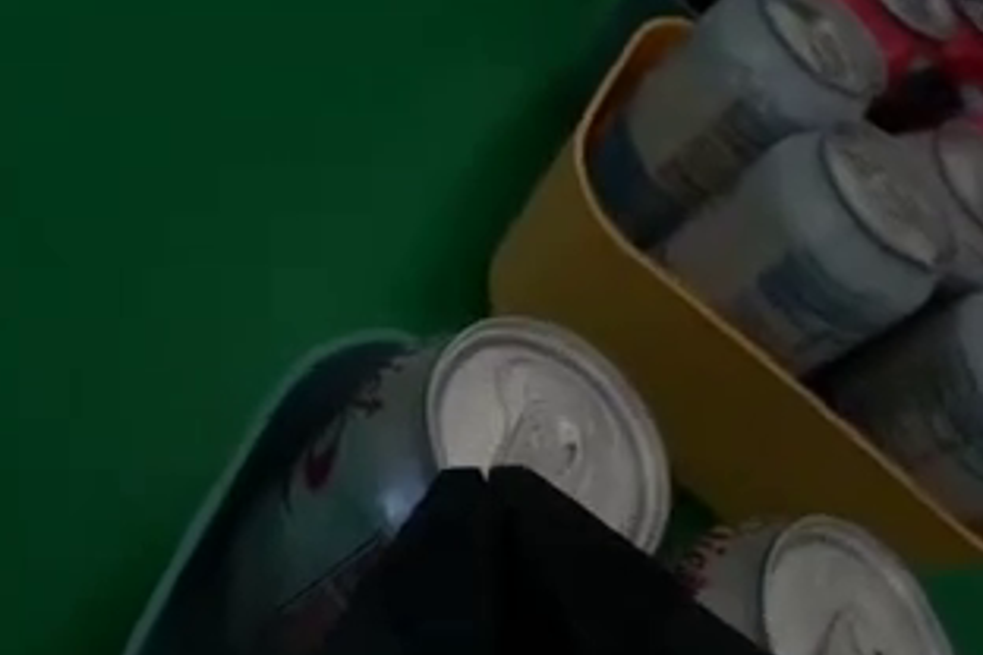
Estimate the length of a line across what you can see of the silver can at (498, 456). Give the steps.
True span ≈ 9.4 cm
Edge pixels: (234, 536), (647, 412)
Span in pixels = sqrt((647 - 234)^2 + (536 - 412)^2) = 431 px
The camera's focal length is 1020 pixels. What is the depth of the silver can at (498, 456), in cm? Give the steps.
Depth = focal length * true span / span in pixels = 1020 * 9.4 / 431 = 22.2 cm
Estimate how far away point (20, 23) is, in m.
0.35
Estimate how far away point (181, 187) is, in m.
0.35
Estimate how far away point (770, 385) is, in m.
0.31
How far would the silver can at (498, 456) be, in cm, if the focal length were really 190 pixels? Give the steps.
Depth = focal length * true span / span in pixels = 190 * 9.4 / 431 = 4.1 cm
